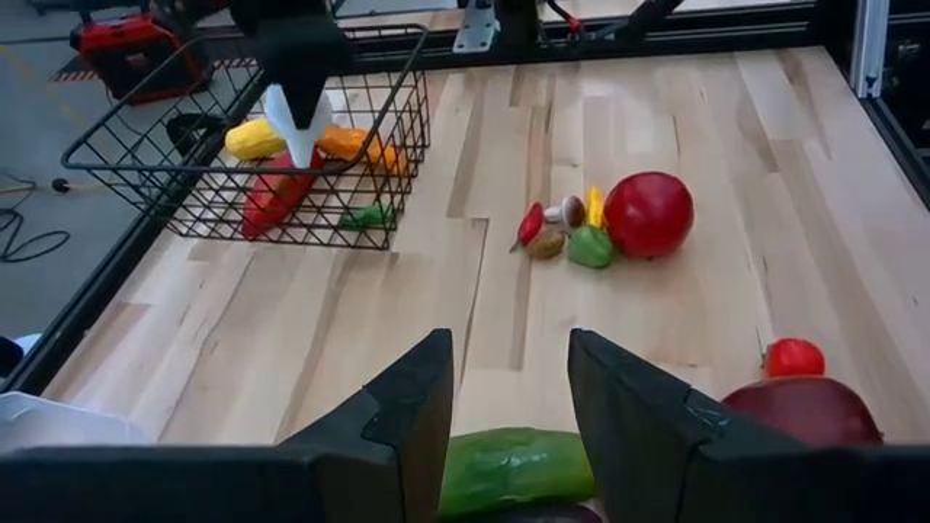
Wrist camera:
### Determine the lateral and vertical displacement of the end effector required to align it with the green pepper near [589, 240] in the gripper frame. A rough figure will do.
9 centimeters to the right / 6 centimeters down

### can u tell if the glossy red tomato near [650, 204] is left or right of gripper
right

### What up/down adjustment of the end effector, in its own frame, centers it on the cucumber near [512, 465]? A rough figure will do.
15 centimeters down

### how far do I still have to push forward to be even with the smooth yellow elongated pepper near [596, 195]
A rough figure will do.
about 33 centimeters

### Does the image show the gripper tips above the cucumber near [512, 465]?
yes

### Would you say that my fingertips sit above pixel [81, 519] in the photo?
yes

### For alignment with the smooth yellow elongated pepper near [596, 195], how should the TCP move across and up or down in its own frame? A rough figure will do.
10 centimeters to the right / 3 centimeters down

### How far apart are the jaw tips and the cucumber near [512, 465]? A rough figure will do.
about 19 centimeters

